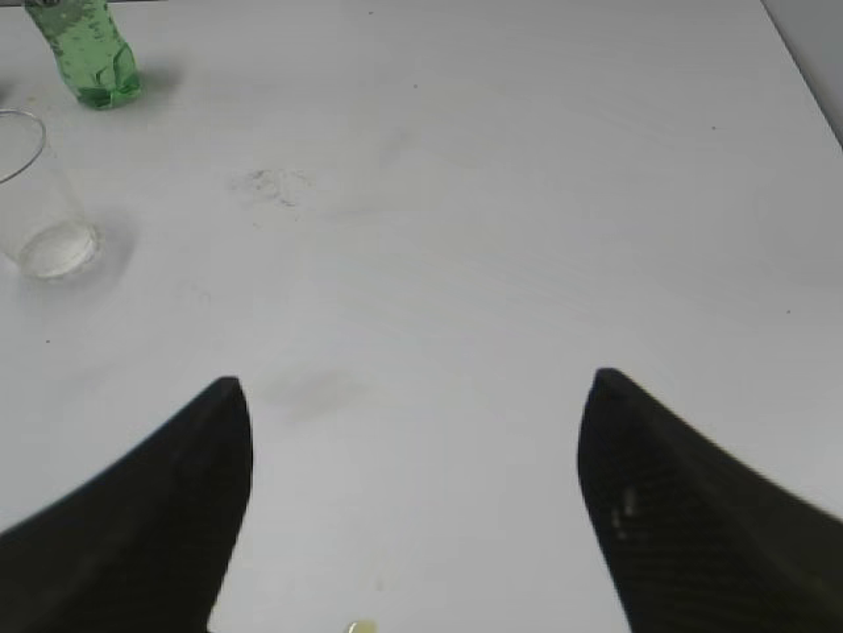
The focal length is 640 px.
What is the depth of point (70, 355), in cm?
39.8
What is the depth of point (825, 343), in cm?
38.3
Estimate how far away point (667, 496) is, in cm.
8.9
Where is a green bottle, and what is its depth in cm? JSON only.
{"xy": [95, 58], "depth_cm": 52.6}
